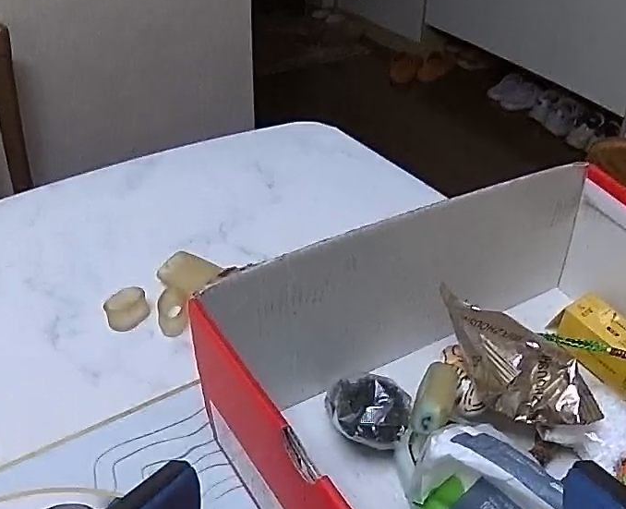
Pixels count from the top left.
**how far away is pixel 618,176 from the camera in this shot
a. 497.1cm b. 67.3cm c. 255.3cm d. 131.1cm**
b. 67.3cm

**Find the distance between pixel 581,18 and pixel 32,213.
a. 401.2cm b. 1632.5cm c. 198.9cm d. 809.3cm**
c. 198.9cm

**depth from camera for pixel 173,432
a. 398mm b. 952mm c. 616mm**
a. 398mm

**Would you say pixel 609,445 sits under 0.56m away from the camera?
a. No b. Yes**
b. Yes

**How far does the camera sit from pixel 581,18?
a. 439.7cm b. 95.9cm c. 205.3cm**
c. 205.3cm

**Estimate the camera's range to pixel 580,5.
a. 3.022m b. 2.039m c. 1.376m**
b. 2.039m

